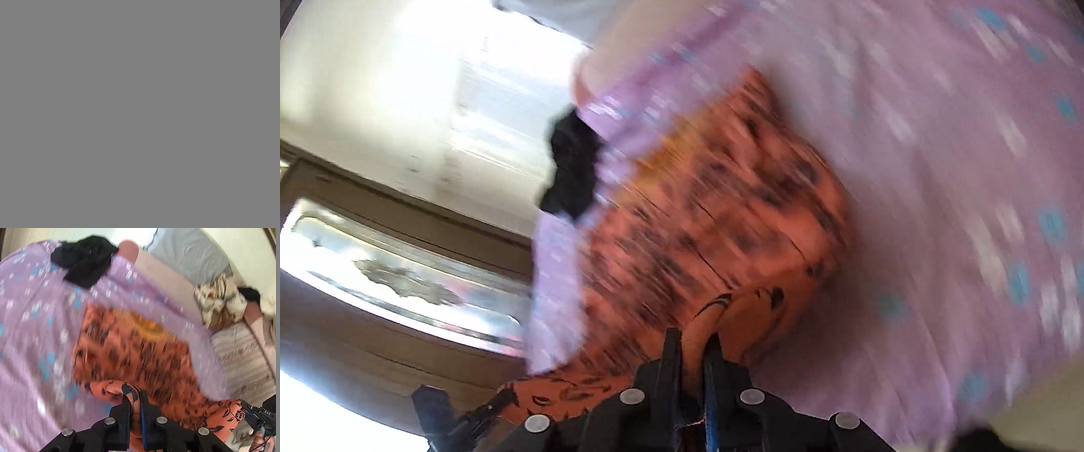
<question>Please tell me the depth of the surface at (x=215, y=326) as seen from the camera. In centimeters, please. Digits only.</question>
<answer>92.2</answer>
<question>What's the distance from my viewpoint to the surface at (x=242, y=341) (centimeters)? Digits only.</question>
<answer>81.4</answer>
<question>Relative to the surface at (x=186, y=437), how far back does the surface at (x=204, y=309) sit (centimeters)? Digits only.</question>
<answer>75.7</answer>
